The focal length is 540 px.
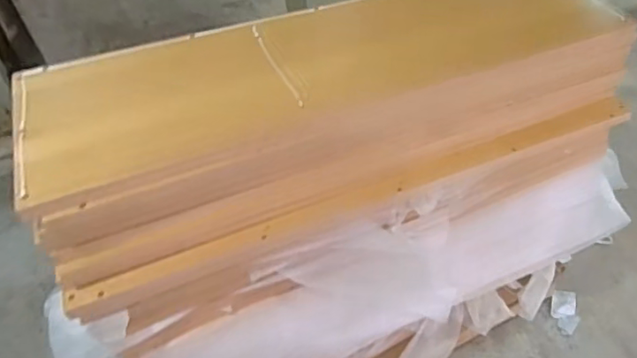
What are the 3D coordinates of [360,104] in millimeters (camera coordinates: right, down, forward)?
(82, -137, 1011)

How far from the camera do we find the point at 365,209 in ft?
3.593

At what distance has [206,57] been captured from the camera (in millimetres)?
1131

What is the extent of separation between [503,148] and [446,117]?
177mm

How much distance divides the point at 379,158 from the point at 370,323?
43.3cm

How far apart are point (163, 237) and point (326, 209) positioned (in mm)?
285

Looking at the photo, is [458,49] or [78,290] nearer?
[78,290]

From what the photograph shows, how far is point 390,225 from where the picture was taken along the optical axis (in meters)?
1.130

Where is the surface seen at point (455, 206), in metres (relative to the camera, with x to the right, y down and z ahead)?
(0.304, 0.059, 1.171)

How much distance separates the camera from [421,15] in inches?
47.72

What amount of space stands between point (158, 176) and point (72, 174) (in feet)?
0.392

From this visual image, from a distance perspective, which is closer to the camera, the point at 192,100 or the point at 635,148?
the point at 192,100

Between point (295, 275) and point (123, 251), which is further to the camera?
point (295, 275)

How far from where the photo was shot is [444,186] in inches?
44.66

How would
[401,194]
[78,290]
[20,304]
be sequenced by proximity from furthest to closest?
[20,304] > [401,194] > [78,290]

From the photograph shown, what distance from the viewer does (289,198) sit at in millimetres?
1024

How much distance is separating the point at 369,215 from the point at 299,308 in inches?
9.75

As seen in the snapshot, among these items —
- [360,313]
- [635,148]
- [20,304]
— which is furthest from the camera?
[635,148]

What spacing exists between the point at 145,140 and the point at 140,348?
1.252ft

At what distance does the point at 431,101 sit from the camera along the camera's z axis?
3.403 ft

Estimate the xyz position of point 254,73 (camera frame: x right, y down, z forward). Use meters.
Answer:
(-0.112, -0.199, 1.077)

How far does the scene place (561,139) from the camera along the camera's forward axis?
3.875ft

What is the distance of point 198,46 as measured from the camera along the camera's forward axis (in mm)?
1154
